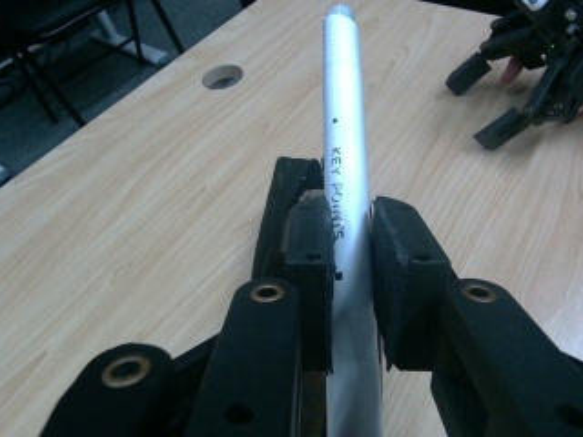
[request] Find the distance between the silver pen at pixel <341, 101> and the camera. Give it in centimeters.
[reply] I'd say 12.3 centimeters.
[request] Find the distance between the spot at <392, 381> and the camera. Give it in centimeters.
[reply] I'd say 24.4 centimeters.
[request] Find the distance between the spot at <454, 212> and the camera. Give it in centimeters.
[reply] I'd say 31.1 centimeters.
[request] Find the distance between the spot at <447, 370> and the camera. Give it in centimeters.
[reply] I'd say 7.4 centimeters.
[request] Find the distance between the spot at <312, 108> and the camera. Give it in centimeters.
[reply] I'd say 41.4 centimeters.
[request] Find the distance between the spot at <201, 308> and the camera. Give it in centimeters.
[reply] I'd say 29.6 centimeters.
